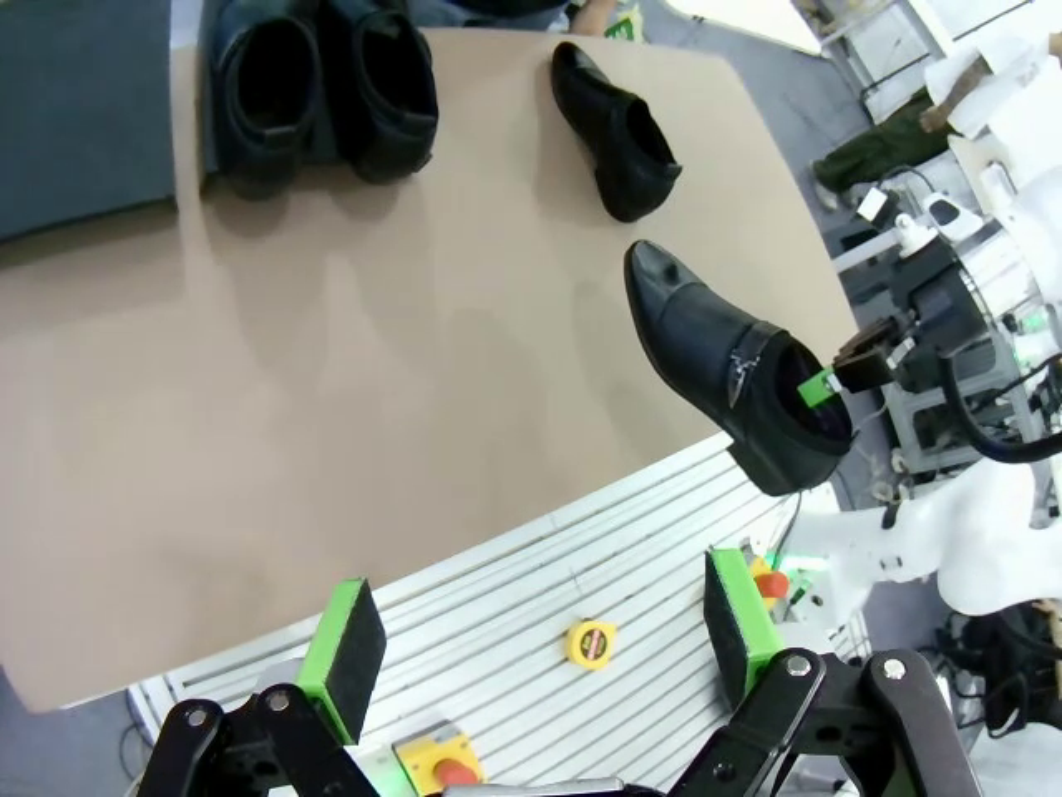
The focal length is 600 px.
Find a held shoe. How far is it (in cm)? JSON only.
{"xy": [720, 366], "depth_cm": 47.9}
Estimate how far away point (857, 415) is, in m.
2.371
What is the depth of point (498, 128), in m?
0.657
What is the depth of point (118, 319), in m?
0.426
